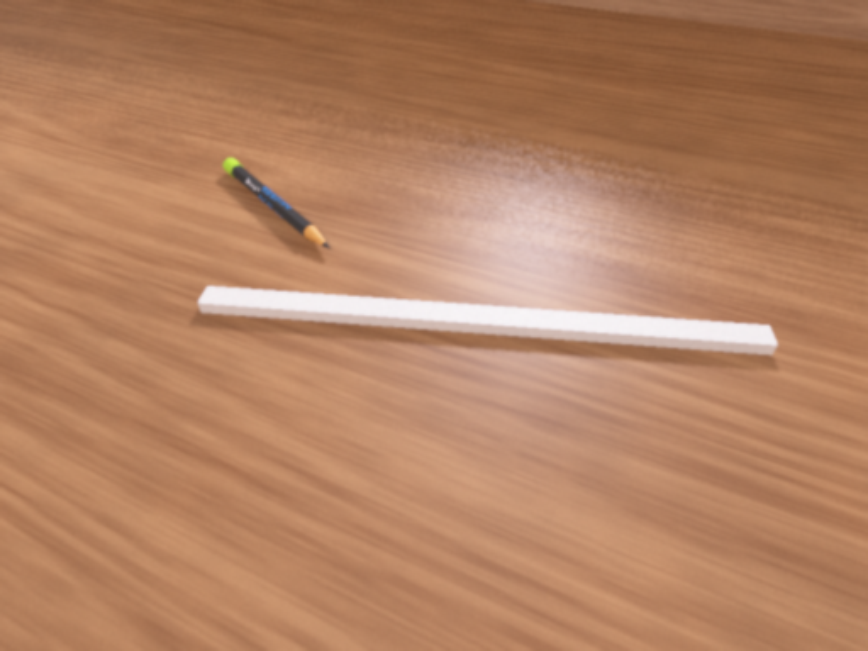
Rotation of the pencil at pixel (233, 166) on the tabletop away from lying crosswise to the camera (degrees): 50 deg
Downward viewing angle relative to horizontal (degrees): 44 deg
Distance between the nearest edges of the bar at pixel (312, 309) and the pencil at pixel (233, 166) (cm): 4 cm
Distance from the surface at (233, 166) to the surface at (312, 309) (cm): 17 cm
